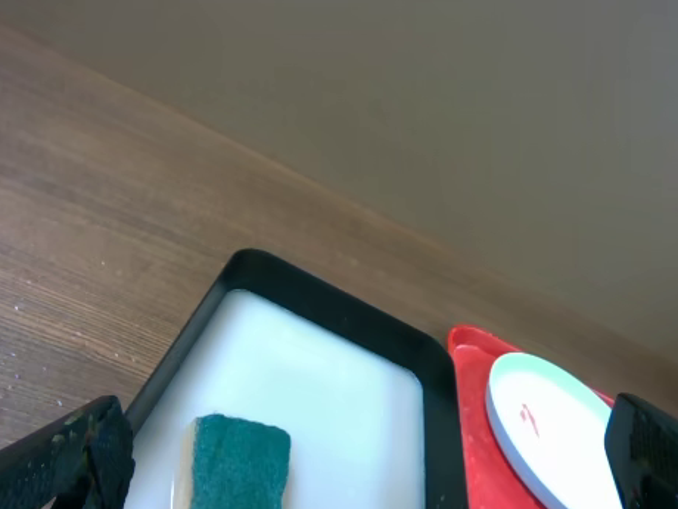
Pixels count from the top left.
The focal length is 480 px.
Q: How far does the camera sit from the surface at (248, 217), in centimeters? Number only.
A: 46.6
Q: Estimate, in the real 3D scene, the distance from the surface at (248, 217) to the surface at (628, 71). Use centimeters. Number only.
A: 45.0
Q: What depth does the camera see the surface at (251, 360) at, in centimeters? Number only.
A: 32.1
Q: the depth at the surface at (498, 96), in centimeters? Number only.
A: 53.9
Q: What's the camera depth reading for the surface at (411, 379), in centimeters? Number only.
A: 38.3
